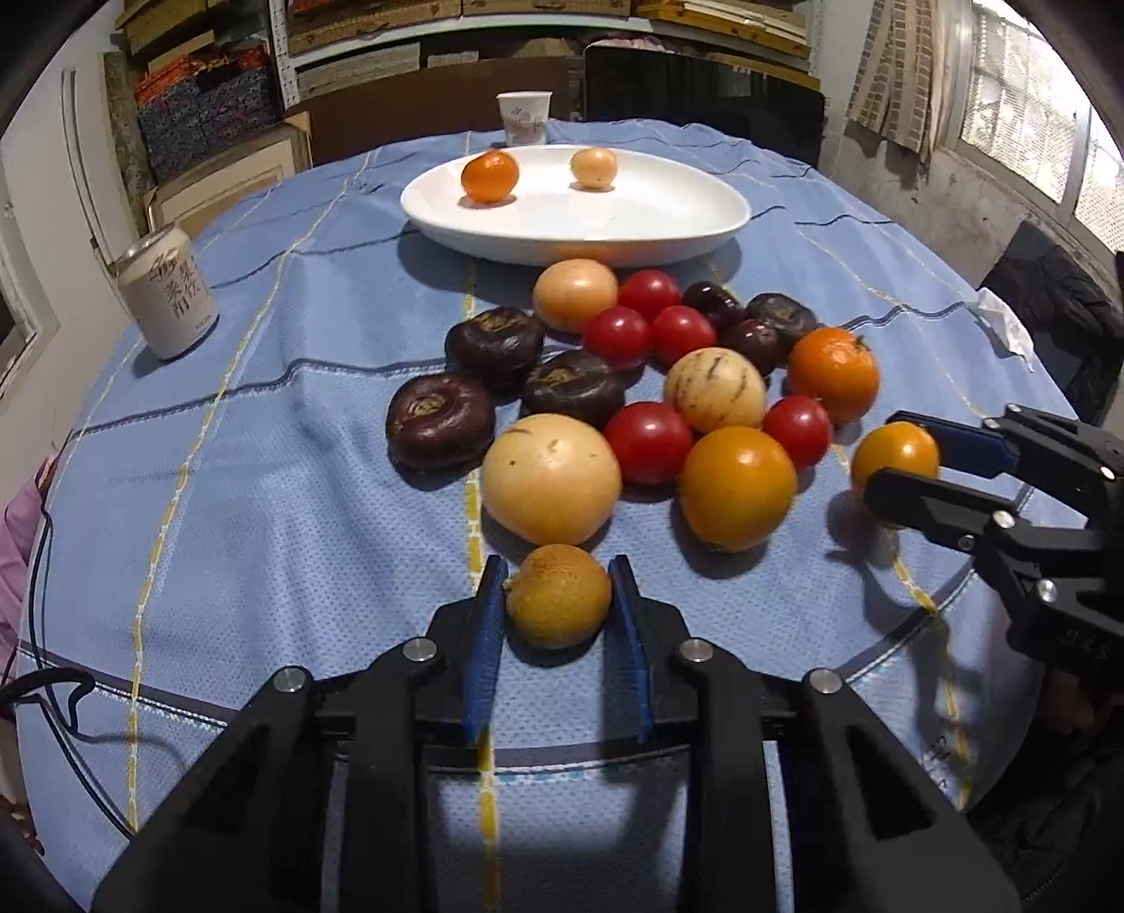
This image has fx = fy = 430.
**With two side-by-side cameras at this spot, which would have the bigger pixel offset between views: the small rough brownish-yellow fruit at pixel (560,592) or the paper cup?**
The small rough brownish-yellow fruit

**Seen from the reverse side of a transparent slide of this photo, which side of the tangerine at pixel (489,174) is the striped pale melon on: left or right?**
Left

